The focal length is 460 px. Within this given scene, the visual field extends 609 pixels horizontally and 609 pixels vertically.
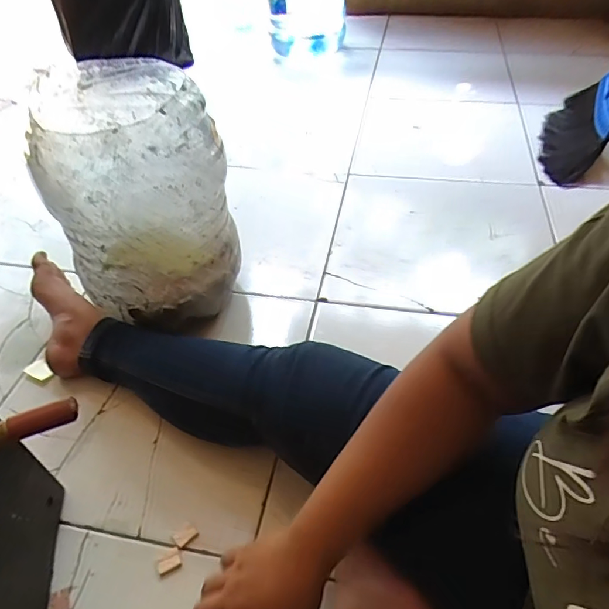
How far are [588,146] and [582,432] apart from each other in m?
1.07

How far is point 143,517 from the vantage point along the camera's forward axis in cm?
53.2

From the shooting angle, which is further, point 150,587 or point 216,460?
point 216,460

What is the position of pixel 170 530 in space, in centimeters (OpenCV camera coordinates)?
(-15.0, 25.4, 51.9)

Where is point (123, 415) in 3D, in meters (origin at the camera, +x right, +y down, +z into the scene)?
(-0.247, 0.151, 0.631)

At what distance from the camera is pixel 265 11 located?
1.40m

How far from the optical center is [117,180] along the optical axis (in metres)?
0.51

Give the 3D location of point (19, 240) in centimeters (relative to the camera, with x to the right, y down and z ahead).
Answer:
(-56.5, -12.7, 91.5)

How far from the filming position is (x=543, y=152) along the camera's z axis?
44.19 inches

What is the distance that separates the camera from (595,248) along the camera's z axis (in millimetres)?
239

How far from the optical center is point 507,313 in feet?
0.94

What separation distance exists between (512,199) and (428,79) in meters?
0.60

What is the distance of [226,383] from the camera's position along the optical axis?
533 millimetres

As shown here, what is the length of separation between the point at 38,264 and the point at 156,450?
1.124 ft

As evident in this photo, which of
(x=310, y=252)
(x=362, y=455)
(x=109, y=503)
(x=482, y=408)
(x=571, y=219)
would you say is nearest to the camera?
(x=482, y=408)

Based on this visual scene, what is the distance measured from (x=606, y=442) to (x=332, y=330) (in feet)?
2.02

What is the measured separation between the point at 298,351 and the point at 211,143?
0.924 feet

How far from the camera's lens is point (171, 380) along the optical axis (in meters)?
0.56

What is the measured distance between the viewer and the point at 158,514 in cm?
53.1

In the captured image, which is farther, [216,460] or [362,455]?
[216,460]

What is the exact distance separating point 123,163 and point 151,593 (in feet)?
1.49

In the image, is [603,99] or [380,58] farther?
[380,58]

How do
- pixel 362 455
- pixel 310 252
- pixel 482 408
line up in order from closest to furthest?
1. pixel 482 408
2. pixel 362 455
3. pixel 310 252
